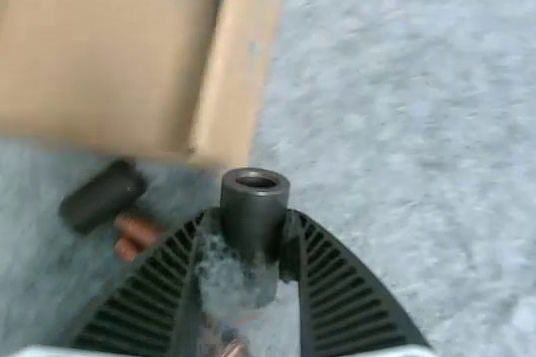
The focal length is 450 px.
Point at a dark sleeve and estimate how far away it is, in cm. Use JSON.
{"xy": [255, 197], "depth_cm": 11.0}
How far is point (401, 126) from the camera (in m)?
0.18
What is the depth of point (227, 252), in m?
0.11
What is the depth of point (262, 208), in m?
0.11
